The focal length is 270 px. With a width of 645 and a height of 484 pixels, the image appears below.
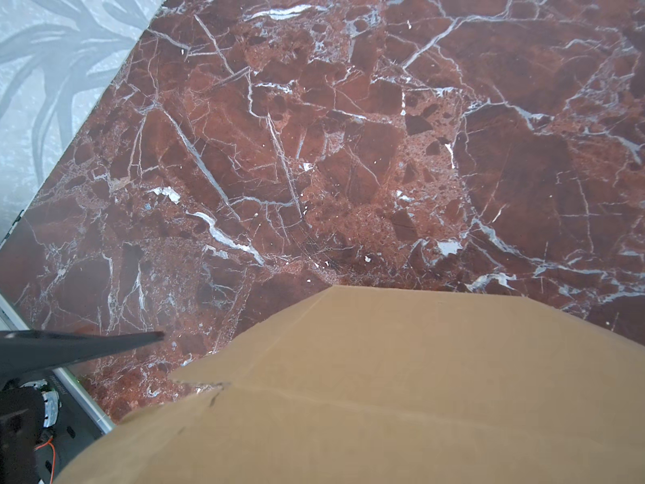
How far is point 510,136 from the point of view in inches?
10.72

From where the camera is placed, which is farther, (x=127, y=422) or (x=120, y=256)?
(x=120, y=256)

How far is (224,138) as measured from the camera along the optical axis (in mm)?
354

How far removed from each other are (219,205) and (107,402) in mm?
245

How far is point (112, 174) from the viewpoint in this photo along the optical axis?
38.6 centimetres

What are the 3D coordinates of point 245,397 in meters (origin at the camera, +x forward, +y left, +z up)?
(0.089, 0.025, -0.047)

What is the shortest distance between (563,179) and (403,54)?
8.28 inches

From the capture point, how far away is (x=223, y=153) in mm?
349

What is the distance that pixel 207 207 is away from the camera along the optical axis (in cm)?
33.6

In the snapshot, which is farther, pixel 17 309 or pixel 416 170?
pixel 17 309

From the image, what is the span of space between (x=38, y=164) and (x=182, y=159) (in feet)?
1.040

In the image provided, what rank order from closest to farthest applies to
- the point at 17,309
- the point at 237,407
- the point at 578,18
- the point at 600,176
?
1. the point at 237,407
2. the point at 600,176
3. the point at 578,18
4. the point at 17,309

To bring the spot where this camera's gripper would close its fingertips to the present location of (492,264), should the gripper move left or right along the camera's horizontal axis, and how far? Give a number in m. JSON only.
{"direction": "right", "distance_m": 0.156}

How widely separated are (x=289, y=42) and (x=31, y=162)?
471mm

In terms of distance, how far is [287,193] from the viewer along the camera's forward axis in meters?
0.315

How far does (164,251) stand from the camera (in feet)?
1.104

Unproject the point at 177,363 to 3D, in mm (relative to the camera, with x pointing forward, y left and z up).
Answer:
(300, 159, -125)

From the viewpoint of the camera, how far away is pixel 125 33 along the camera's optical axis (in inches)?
19.12

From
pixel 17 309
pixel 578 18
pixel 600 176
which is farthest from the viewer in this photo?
pixel 17 309

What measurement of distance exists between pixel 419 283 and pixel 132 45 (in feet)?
2.055

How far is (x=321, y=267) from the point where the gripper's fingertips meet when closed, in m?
0.193

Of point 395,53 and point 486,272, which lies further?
point 395,53

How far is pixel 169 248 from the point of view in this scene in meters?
0.336

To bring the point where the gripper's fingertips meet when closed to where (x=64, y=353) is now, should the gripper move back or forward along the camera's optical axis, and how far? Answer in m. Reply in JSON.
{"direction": "forward", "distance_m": 0.026}

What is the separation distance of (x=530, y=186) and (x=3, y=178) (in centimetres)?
73.6

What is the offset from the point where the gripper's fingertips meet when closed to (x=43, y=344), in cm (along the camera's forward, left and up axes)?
(2.2, 12.1, 1.0)

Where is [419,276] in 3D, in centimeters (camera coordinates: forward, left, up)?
(26.3, -9.3, -3.1)
